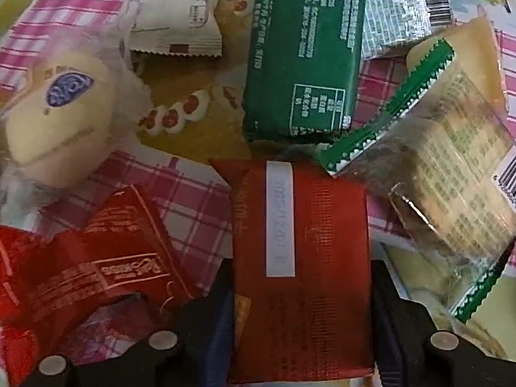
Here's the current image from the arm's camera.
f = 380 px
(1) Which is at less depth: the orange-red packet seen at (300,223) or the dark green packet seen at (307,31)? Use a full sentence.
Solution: Checking the orange-red packet seen at (300,223) against the dark green packet seen at (307,31), the one with less depth is the orange-red packet.
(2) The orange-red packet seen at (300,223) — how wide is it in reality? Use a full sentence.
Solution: The breadth of the orange-red packet seen at (300,223) is about 0.037 meters.
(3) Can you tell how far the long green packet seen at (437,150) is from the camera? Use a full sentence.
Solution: Along the camera's viewing axis, the long green packet seen at (437,150) is 0.107 meters out.
